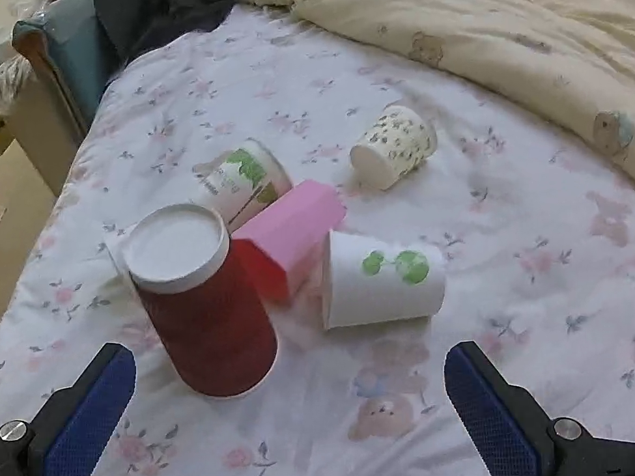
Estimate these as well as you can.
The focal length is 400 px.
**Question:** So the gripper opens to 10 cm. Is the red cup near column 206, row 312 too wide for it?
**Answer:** Nope

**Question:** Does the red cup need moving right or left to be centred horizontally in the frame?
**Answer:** Right

